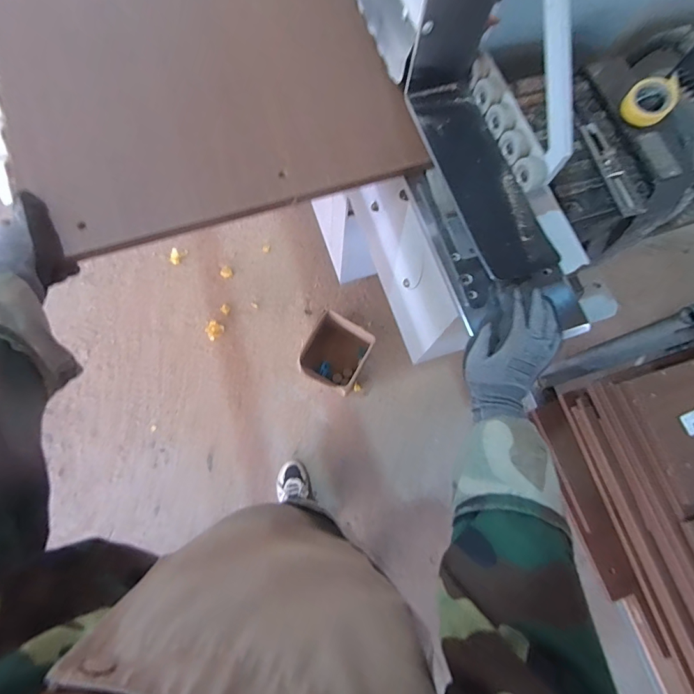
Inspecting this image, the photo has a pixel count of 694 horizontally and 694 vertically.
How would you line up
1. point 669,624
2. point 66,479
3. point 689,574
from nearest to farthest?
point 689,574, point 669,624, point 66,479

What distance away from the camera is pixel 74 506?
1232 mm

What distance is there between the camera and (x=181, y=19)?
0.494 metres

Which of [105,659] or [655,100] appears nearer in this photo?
[105,659]

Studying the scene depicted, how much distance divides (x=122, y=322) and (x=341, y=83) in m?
1.186

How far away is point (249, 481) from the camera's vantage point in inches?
49.96

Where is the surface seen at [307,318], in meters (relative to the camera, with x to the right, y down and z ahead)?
(-0.142, -0.100, 1.400)

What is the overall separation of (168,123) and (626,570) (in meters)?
1.300

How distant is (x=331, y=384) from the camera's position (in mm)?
1205

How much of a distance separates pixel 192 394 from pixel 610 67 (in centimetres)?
129.3

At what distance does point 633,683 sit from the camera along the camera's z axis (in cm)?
114.8

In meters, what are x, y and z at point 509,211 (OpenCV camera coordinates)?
(0.180, -0.151, 0.449)

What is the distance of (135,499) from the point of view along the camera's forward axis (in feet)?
4.105

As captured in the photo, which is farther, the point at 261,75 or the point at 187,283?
the point at 187,283

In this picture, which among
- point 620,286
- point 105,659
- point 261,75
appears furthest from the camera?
point 620,286

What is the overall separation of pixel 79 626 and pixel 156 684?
0.081m

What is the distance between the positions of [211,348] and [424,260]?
99.8 centimetres

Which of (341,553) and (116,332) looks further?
(116,332)

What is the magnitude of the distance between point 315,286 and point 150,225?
100.1 centimetres

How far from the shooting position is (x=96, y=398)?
1310mm

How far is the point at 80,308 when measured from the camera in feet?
4.491

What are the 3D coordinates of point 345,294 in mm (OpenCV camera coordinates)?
(-7, -185, 1423)

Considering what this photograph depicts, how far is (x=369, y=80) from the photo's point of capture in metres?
0.505
